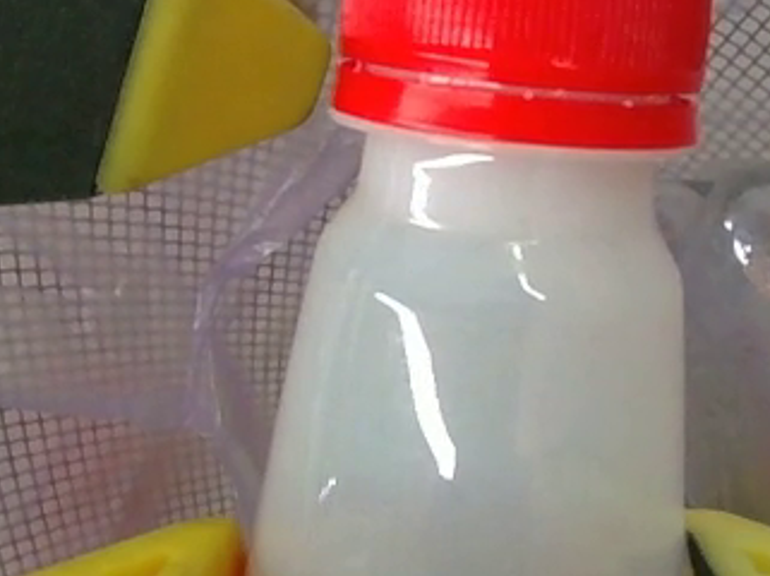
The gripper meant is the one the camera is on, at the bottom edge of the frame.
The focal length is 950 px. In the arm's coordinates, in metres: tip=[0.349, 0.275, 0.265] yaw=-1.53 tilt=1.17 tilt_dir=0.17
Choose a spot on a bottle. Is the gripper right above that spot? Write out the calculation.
Bottle: pixel (476, 351)
Going straight down, the gripper lands at: (454, 565)
Offset right in the image ≈ 0.011 m
Offset up in the image ≈ 0.004 m
Image right, in the arm's axes = (cos(yaw), sin(yaw)) = (cos(-1.53), sin(-1.53)) = (0.041, -0.999)
Image up, in the arm's axes = (-sin(yaw), cos(yaw)) = (0.999, 0.041)
Move = offset right * image right + offset up * image up = 0.011 * (0.041, -0.999) + 0.004 * (0.999, 0.041) = (0.004, -0.011) m
Goal = tip + move = (0.349, 0.275) + (0.004, -0.011) = (0.353, 0.264) m
Distance to move = sqrt(0.004^2 + (-0.011)^2) = 0.012 m
Lined up (within 0.02 m)? 0.012 < 0.02, so yes
